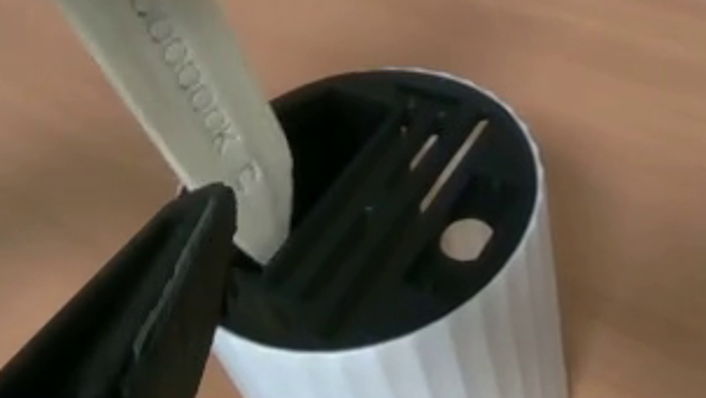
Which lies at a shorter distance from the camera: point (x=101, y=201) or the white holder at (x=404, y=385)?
The white holder at (x=404, y=385).

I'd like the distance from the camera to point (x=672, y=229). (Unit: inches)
About 19.1 in.

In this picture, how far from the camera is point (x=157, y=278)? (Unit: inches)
About 4.0 in.

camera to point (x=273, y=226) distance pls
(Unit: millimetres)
About 290 mm.

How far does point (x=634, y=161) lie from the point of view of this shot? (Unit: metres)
About 0.534 m.

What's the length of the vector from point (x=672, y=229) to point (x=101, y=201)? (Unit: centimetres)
About 43.6 cm.

